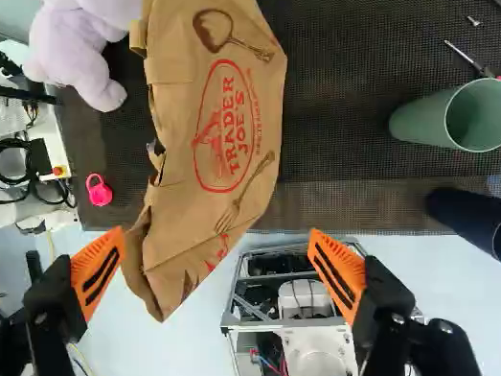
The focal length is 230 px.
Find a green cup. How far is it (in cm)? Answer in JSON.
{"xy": [468, 117], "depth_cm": 33.1}
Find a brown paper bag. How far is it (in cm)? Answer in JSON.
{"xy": [215, 64], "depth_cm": 27.9}
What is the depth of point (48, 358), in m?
0.09
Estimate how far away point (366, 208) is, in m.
0.49
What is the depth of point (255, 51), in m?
0.34
